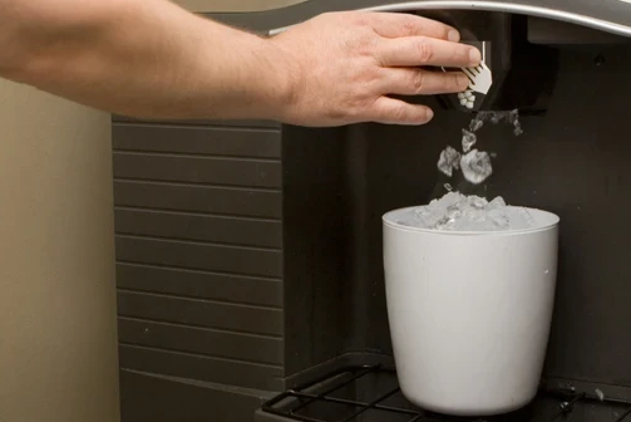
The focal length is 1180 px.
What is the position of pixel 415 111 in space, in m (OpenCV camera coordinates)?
(0.07, -0.07, 0.87)

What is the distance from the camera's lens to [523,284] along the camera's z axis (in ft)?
2.96

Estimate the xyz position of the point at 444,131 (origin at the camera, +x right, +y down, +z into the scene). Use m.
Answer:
(0.11, -0.07, 1.01)

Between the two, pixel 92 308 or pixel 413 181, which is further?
pixel 92 308

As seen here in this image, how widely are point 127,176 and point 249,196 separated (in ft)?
0.44

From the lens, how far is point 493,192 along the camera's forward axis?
999 mm

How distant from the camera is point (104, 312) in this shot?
1236mm

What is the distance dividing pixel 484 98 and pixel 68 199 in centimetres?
48

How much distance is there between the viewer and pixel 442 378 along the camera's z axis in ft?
3.05

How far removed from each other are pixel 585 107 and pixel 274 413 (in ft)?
1.15

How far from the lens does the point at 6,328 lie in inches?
44.7

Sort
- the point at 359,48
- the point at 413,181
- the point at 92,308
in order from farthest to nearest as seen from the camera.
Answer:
the point at 92,308 > the point at 413,181 > the point at 359,48

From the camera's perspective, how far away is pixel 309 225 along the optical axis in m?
1.01

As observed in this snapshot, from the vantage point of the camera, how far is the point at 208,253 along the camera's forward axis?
1.01 metres

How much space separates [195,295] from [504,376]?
0.28m

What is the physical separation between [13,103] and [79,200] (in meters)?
0.13

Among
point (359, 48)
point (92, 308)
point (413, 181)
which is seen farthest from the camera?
point (92, 308)

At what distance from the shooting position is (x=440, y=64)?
0.86 meters

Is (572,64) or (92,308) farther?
(92,308)

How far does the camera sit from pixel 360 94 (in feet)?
2.78

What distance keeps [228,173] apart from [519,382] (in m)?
0.29

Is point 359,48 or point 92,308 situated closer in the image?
point 359,48

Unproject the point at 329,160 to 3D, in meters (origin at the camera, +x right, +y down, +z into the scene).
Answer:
(0.01, -0.04, 1.03)
